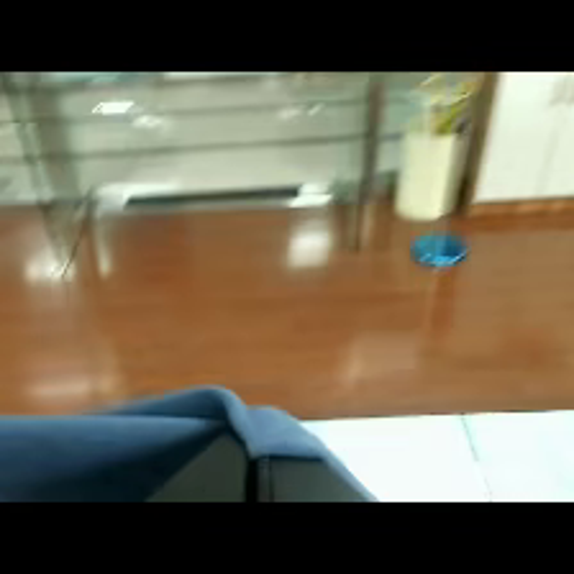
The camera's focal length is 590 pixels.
What's the distance to the spot at (x=362, y=434) from the camera position? Give it in cm.
About 93.3 cm
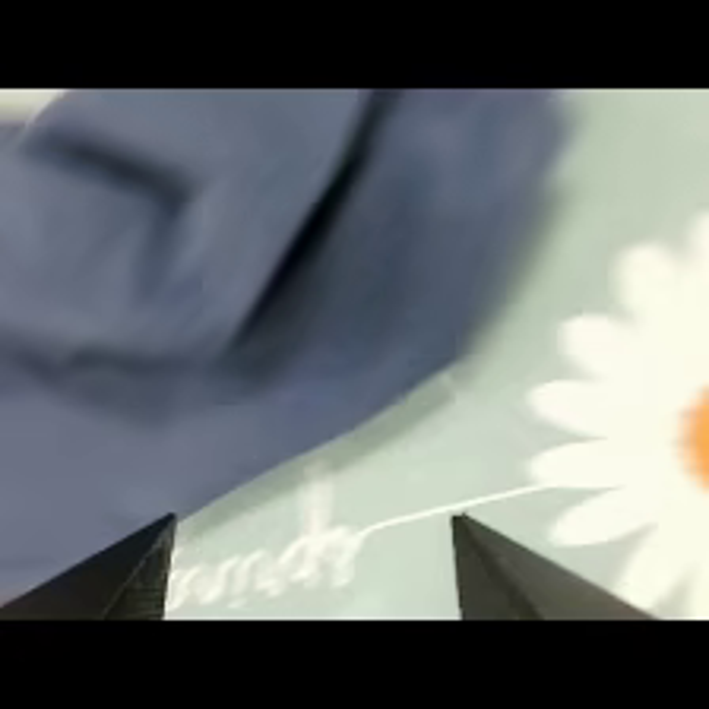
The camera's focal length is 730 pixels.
What's the distance to the spot at (x=200, y=286) from the camera position? Give it in cm.
About 25.9 cm
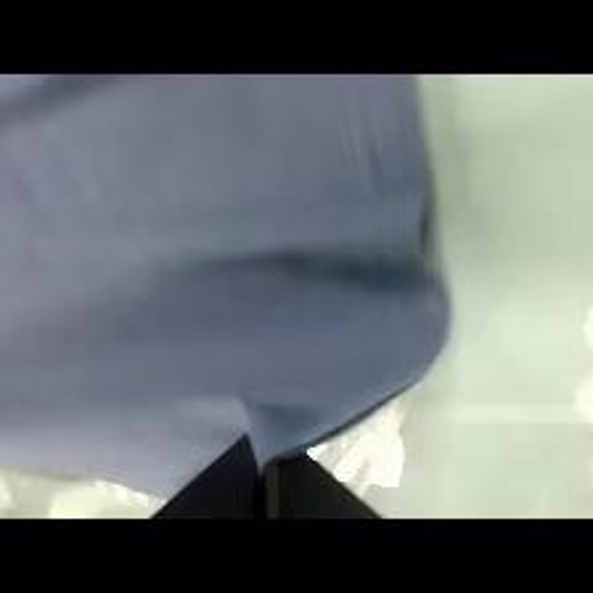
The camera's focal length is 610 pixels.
What's the distance to the spot at (x=488, y=326) from the camera position? Give it in cm.
About 18.7 cm
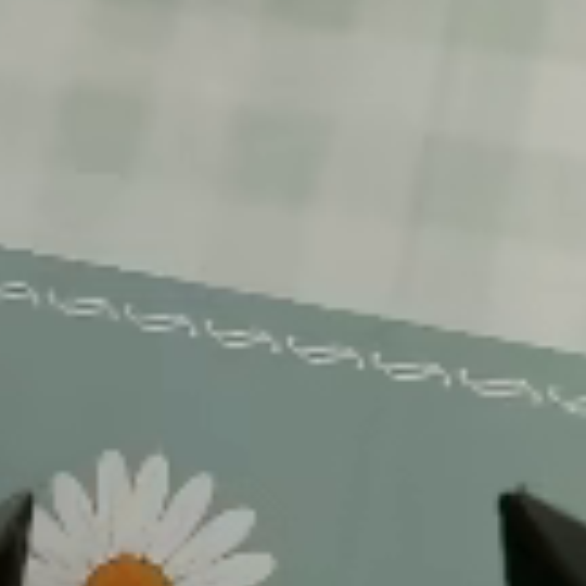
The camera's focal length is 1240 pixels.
What's the distance to the spot at (x=257, y=263) from the camera position? Give it in cm.
About 51.7 cm
